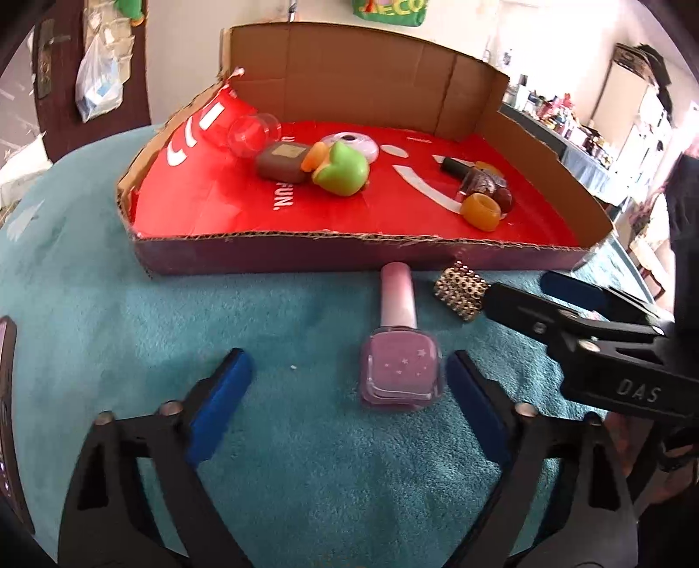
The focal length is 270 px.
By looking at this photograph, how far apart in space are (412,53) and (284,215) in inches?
10.78

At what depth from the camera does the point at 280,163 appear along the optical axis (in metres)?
0.193

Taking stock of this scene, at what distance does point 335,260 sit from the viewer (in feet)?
0.454

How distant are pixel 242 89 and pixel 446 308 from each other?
1.074 ft

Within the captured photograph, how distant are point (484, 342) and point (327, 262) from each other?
0.102 meters

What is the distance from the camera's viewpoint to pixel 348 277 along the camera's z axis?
155 millimetres

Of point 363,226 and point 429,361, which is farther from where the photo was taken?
point 363,226

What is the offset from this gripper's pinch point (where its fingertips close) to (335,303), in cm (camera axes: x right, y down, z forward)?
(-0.6, -2.2, 1.2)

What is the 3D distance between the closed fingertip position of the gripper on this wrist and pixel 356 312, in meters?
0.021

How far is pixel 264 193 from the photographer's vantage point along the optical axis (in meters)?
0.191

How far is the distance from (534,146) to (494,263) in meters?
0.200

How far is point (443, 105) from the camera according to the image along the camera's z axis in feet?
0.986

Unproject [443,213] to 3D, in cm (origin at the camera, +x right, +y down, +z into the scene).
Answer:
(8.0, -5.4, 21.0)

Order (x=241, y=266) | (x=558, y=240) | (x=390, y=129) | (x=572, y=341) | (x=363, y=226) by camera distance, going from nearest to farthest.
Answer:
(x=572, y=341)
(x=241, y=266)
(x=363, y=226)
(x=558, y=240)
(x=390, y=129)

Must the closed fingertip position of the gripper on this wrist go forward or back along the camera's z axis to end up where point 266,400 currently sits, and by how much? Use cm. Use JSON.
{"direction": "back", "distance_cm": 2.5}

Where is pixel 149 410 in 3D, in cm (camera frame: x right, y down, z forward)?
(-9.1, 6.0, 8.8)

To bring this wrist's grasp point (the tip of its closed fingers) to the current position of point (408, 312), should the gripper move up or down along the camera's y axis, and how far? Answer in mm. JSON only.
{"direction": "up", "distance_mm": 18}

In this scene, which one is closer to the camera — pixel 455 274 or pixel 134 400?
pixel 134 400

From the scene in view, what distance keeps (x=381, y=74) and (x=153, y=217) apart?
0.999 ft

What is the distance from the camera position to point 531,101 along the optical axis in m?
1.092

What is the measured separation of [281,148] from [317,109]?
0.460ft

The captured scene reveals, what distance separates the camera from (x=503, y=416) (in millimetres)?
64

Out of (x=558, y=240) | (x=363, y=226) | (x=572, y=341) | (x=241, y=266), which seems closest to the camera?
(x=572, y=341)

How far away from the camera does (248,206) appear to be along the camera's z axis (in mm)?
178

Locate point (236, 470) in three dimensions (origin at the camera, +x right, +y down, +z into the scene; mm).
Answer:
(-45, 78, 82)

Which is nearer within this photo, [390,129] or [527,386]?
[527,386]

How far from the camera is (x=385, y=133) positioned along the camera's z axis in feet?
1.021
